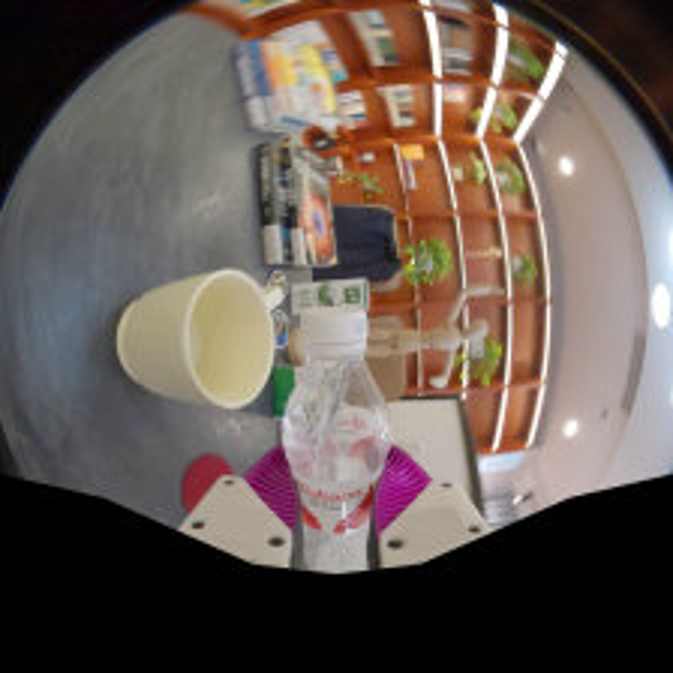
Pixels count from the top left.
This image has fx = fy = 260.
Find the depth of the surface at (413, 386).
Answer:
246 cm
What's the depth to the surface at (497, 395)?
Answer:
221 cm
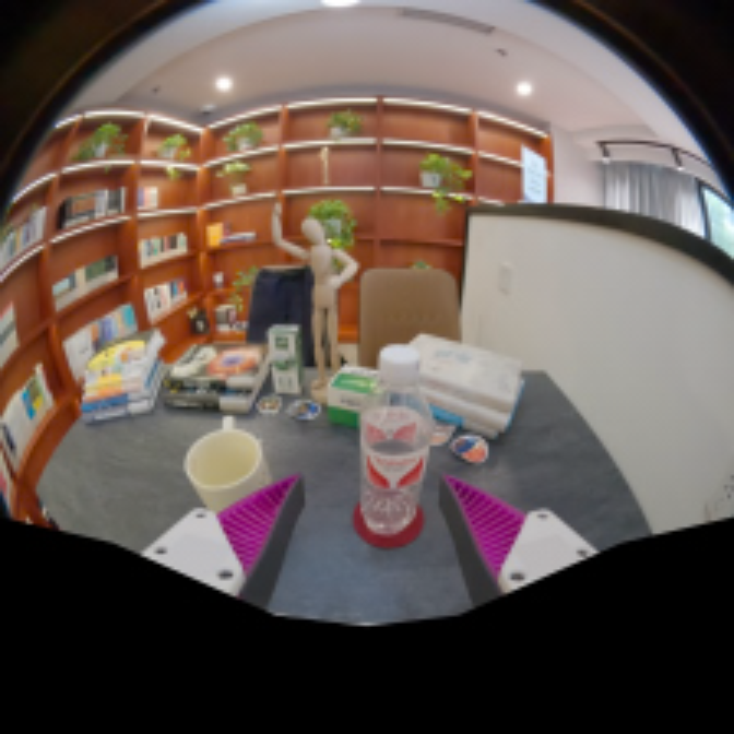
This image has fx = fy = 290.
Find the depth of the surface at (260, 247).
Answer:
227 cm
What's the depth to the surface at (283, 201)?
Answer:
198 cm
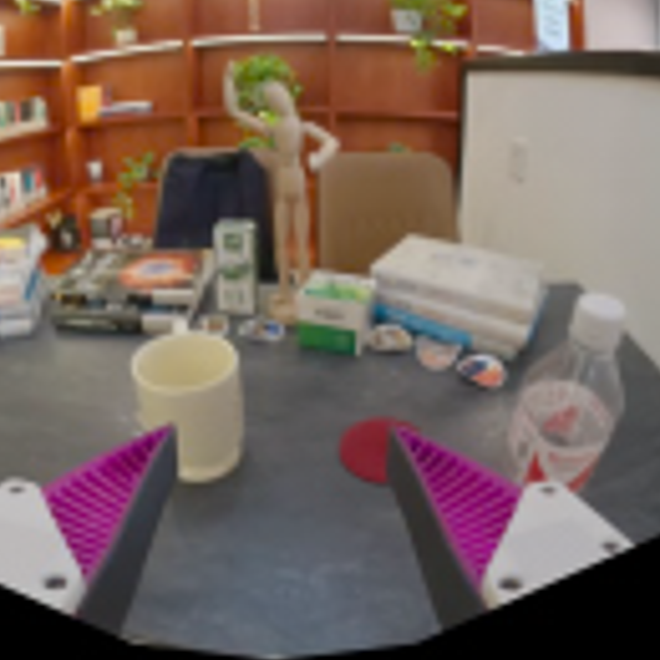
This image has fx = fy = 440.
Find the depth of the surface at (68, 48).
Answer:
184 cm
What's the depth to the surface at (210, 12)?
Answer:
196 cm
